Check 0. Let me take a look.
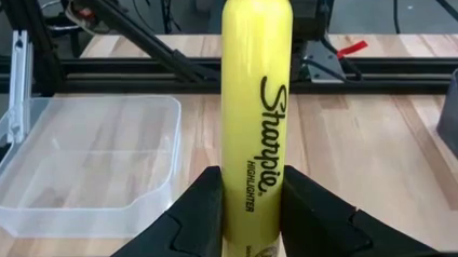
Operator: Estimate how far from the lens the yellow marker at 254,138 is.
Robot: 0.086 metres
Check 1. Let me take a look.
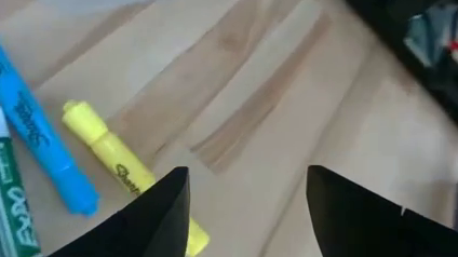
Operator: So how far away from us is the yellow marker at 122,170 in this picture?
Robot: 0.212 metres
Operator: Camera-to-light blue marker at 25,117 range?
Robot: 0.187 metres
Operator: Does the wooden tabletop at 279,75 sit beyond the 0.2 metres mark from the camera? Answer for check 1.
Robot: yes
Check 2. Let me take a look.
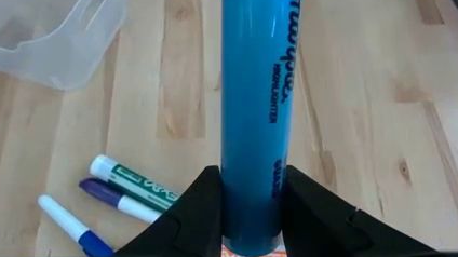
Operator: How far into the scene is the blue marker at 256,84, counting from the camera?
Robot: 0.078 metres
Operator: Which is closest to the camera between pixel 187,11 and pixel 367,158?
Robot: pixel 367,158
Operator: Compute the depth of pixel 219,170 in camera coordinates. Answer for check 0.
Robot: 0.102 metres
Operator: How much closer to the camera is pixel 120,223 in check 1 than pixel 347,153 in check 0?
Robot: 0.367 metres
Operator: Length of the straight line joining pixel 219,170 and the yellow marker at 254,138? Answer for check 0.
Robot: 0.021 metres
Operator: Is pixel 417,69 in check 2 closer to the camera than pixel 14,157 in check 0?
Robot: yes
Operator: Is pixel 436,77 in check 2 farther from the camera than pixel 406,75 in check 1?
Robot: no
